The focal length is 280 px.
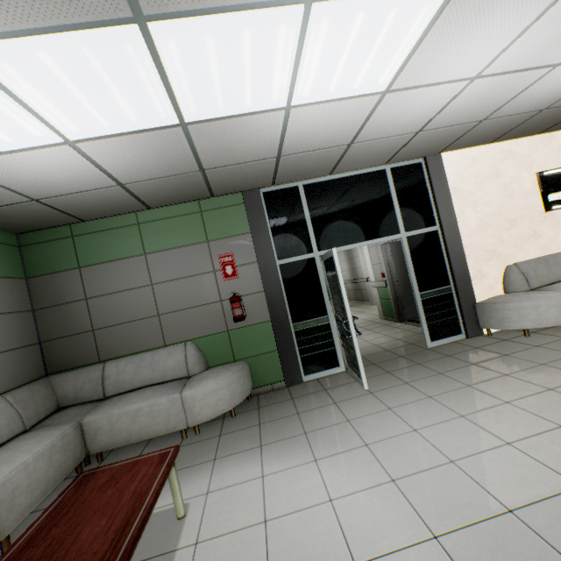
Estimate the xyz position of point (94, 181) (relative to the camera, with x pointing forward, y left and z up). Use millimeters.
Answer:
(3221, 2139, 1142)

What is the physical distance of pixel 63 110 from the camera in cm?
210

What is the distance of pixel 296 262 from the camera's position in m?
4.75

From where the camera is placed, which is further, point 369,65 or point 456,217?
point 456,217

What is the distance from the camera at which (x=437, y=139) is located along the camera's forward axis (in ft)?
14.2

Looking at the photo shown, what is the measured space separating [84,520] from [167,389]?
2096 millimetres

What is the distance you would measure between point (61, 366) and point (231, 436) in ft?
9.70

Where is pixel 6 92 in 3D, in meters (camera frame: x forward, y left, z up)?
(1.86, 1.82, 1.25)

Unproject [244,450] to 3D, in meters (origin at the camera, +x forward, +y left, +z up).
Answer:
(3.03, 0.39, -1.83)

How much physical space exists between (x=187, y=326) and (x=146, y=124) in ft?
9.64

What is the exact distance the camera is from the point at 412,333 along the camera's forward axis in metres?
6.02

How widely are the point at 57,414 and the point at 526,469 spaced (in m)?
5.11

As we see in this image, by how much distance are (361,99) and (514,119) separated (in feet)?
10.2

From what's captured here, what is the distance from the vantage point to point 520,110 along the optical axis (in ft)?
12.9

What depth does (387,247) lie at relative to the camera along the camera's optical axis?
732 cm

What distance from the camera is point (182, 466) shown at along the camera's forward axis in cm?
298

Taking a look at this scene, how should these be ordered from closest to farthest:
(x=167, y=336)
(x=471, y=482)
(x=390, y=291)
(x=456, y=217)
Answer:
(x=471, y=482) < (x=167, y=336) < (x=456, y=217) < (x=390, y=291)

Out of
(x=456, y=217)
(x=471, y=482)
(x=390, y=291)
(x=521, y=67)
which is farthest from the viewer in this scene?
(x=390, y=291)

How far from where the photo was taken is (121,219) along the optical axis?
4457 mm

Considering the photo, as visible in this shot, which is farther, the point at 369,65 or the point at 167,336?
the point at 167,336

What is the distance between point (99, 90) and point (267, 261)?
3.04 m

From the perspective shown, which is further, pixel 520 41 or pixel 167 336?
pixel 167 336

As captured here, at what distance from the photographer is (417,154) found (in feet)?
15.7
